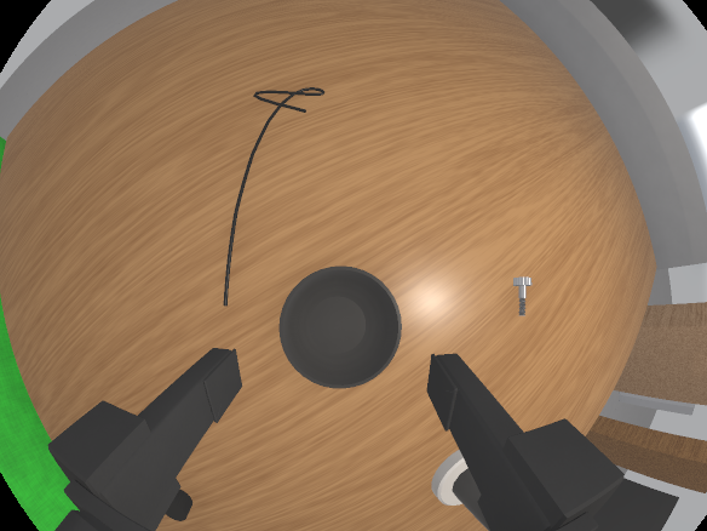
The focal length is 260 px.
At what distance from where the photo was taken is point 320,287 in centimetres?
22.0

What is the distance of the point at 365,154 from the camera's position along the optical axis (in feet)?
0.85

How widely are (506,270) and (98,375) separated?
1.631ft

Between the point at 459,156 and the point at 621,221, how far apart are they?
534 mm

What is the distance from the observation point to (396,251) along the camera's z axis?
0.25 m

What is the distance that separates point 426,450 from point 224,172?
14.40 inches

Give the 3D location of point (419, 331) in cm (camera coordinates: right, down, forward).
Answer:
(6.5, 6.5, 24.6)

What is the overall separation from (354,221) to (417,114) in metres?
0.17

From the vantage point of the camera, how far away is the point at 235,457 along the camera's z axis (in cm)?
19.3

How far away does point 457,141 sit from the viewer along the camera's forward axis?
287 mm

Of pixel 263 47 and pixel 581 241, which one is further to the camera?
pixel 581 241

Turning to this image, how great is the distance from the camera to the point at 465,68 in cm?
32.0

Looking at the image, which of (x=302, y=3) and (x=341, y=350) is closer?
(x=341, y=350)

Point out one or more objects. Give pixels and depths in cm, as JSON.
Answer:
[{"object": "bolt", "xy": [522, 291], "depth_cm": 26.1}, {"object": "bowl", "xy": [340, 327], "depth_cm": 22.8}, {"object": "cap", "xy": [183, 500], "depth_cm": 15.7}]

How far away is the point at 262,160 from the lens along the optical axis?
237 mm

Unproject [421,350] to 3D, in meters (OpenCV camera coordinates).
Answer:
(0.068, 0.085, 0.244)

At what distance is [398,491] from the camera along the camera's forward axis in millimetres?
218

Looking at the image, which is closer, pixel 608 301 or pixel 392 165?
pixel 392 165
